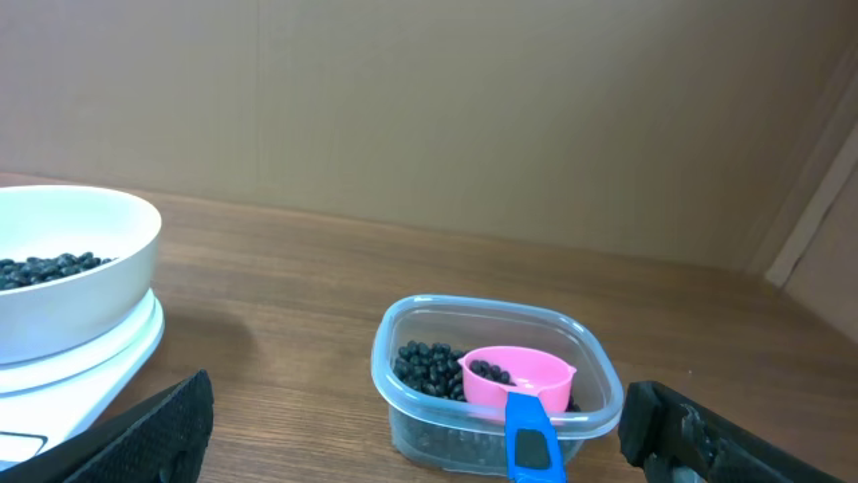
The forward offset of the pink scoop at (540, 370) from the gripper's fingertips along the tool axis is 0.176 metres.
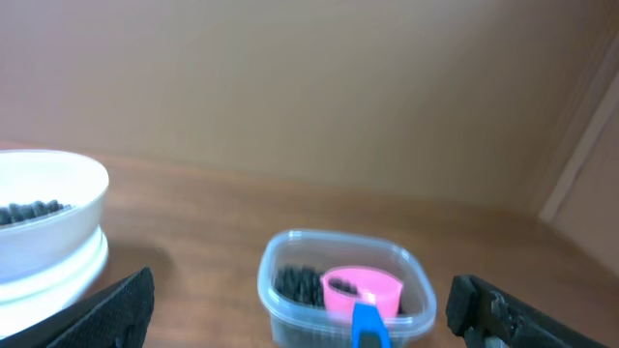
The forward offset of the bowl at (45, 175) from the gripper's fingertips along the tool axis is 0.251 metres.
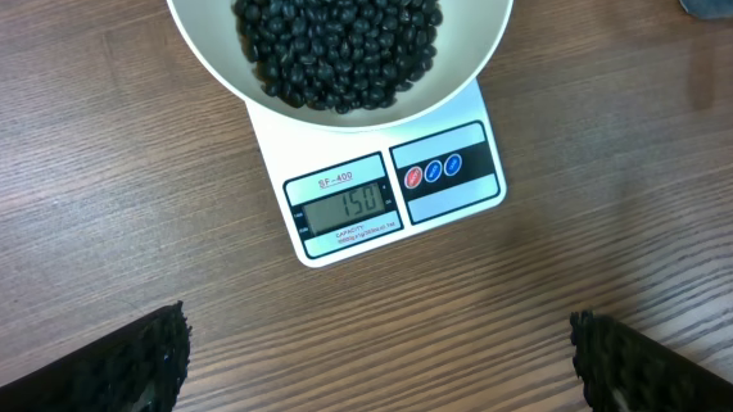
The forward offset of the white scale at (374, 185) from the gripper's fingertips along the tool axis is 0.180 metres.
